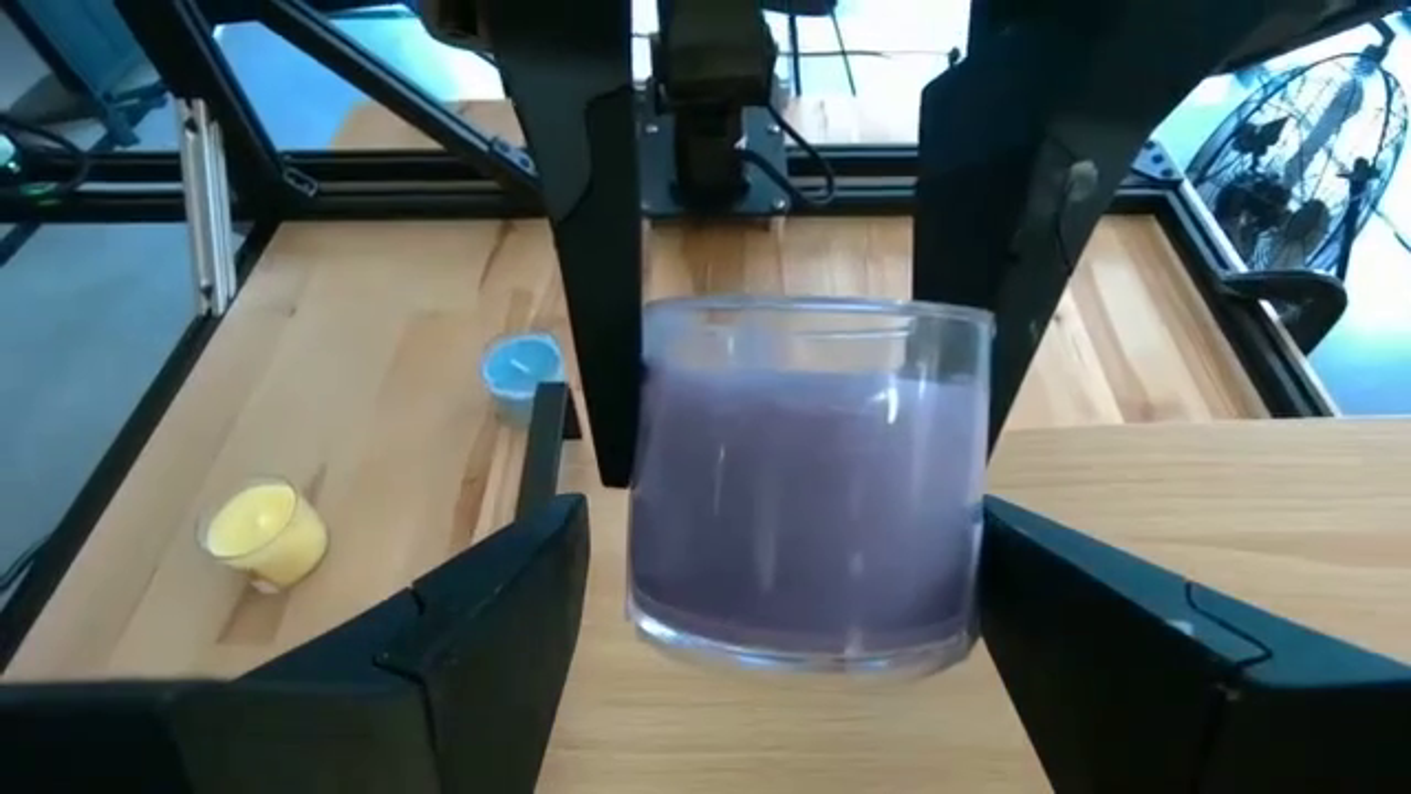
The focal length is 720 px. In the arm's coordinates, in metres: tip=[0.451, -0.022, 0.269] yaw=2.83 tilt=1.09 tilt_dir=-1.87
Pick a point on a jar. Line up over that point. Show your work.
Jar: pixel (805, 477)
Spot straight below the gripper: (788, 519)
Error right in the picture ≈ 0.000 m
Error up in the picture ≈ -0.014 m (measured in the arm's xy plane; from this camera angle, the point appears above the landing spot)
Picture right, in the arm's axes = (cos(yaw), sin(yaw)) = (cos(2.83), sin(2.83)) = (-0.952, 0.307)
Picture up, in the arm's axes = (-sin(yaw), cos(yaw)) = (-0.307, -0.952)
Move = error right × picture right + error up × picture up = 0.000 × (-0.952, 0.307) + (-0.014) × (-0.307, -0.952) = (0.004, 0.013) m
New position = tip + move = (0.451, -0.022) + (0.004, 0.013) = (0.455, -0.009) m
Length of the move = √(0.004² + 0.013²) = 0.014 m
Lined up to begin with (within 0.02 m)? 0.014 < 0.02, so yes
